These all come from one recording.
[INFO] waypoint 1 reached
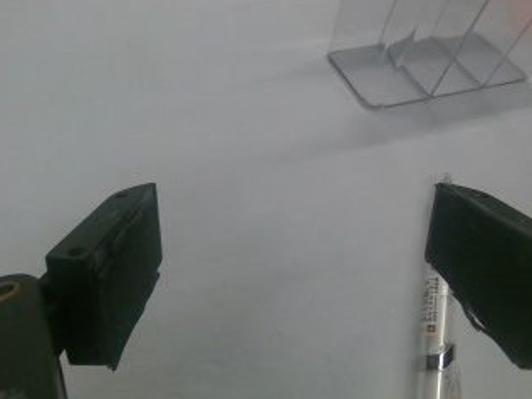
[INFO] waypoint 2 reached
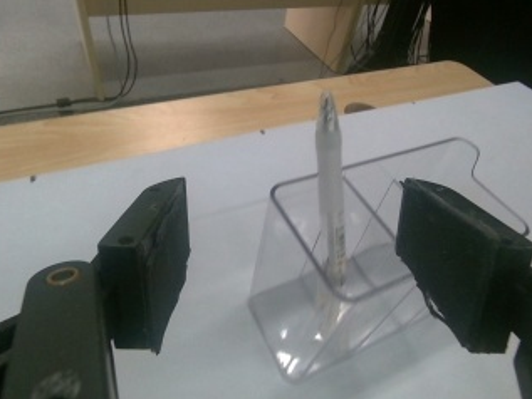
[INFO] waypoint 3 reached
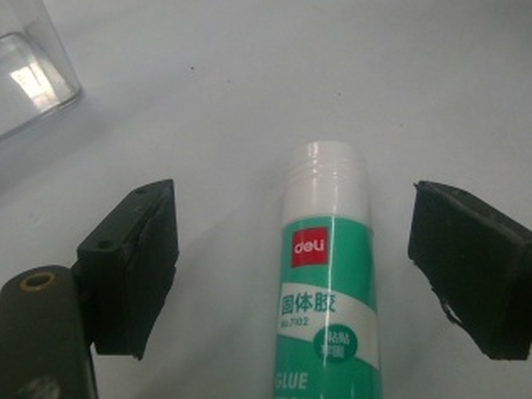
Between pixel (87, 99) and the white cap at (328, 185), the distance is 0.10 meters.
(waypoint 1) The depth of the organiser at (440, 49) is 0.19 meters.
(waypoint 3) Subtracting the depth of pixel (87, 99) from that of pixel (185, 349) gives -0.04 meters.
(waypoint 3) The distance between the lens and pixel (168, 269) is 0.09 meters.
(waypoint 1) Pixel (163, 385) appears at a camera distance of 0.12 meters.
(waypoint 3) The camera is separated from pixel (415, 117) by 0.15 meters.
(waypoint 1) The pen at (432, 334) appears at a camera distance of 0.14 meters.
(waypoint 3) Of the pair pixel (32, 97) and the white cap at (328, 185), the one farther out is pixel (32, 97).
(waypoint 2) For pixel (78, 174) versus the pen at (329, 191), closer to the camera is the pen at (329, 191).
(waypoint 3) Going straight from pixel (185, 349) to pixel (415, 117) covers 0.12 meters.
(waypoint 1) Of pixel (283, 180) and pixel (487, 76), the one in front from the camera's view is pixel (283, 180).
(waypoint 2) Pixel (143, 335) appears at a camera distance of 0.07 meters.
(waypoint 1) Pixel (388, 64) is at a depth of 0.19 meters.
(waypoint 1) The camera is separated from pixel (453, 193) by 0.09 meters.
